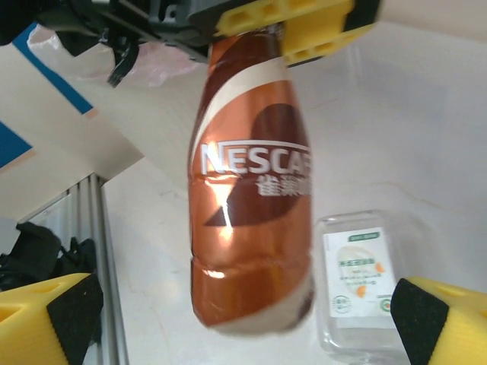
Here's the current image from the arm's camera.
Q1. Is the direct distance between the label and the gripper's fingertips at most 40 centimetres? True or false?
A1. true

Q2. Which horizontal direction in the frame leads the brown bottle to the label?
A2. right

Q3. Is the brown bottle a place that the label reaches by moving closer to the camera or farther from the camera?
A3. closer

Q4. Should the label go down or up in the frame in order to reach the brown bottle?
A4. up

